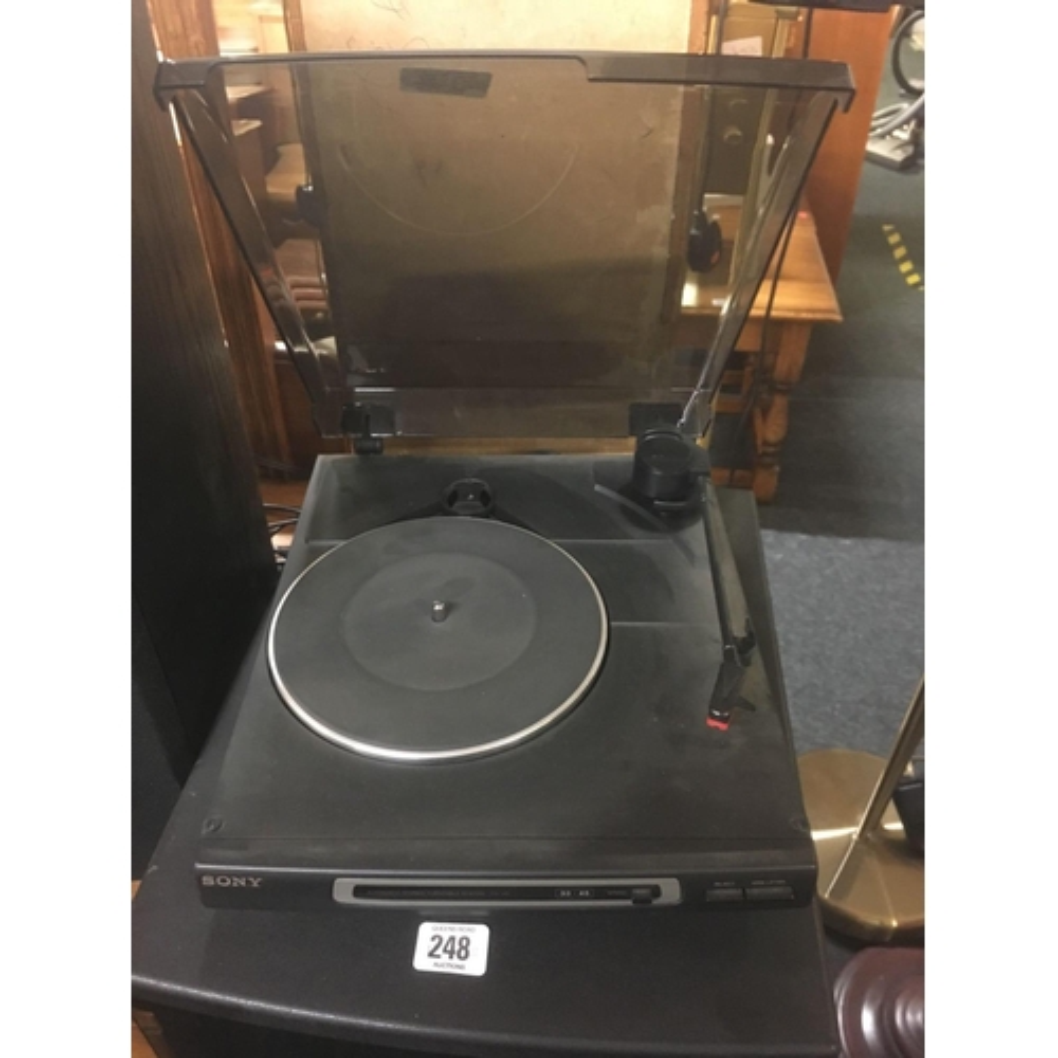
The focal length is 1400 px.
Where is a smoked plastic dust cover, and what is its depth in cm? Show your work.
Pixel: (506, 225)
Edges: (233, 225), (786, 219)
Size in pixels = sqrt((786 - 233)**2 + (225 - 219)**2) = 553 px
Actual size ~ 37.5 cm
Depth = focal length * actual size / size in pixels = 1400 * 37.5 / 553 = 94.9 cm
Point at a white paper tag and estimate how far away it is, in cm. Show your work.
Pixel: (451, 949)
Edges: (415, 949), (487, 949)
Size in pixels = 487 - 415 = 72 px
Actual size ~ 4.0 cm
Depth = focal length * actual size / size in pixels = 1400 * 4.0 / 72 = 77.8 cm
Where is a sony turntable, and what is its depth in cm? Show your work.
Pixel: (508, 574)
Edges: (508, 53), (508, 904)
Size in pixels = 904 - 53 = 851 px
Actual size ~ 53.2 cm
Depth = focal length * actual size / size in pixels = 1400 * 53.2 / 851 = 87.5 cm
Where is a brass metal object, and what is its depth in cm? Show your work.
Pixel: (866, 838)
Edges: (860, 752), (872, 940)
Size in pixels = sqrt((872 - 860)**2 + (940 - 752)**2) = 188 px
Actual size ~ 16.4 cm
Depth = focal length * actual size / size in pixels = 1400 * 16.4 / 188 = 122.1 cm
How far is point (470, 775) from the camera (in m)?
0.77
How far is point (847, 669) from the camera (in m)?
1.50
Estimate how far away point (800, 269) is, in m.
1.67
